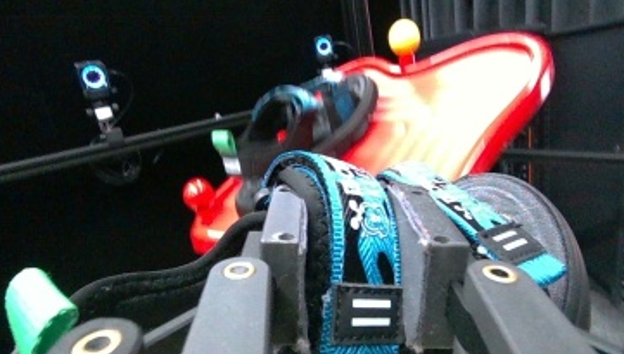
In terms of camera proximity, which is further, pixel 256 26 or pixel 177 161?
pixel 256 26

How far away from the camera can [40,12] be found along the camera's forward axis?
1015 mm

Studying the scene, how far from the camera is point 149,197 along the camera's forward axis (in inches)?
48.17

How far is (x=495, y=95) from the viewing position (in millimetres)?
301

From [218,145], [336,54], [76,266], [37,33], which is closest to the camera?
[218,145]

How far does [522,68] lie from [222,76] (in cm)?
117.1

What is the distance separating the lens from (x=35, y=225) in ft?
3.447

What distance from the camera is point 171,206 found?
1.269 metres

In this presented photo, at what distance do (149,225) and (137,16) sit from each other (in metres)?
0.659

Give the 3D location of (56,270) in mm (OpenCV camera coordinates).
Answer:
(-754, 276, 1093)

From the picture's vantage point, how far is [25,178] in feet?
3.204

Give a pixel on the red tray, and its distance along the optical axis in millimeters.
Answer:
(453, 97), 333 millimeters

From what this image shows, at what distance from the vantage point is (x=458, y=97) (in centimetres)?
32.8

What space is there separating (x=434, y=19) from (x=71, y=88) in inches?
71.39

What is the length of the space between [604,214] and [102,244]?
181.8 centimetres

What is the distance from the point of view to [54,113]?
1058 mm

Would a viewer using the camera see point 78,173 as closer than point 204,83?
Yes

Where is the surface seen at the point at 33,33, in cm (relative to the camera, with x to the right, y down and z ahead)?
(-75.2, -38.8, 101.1)
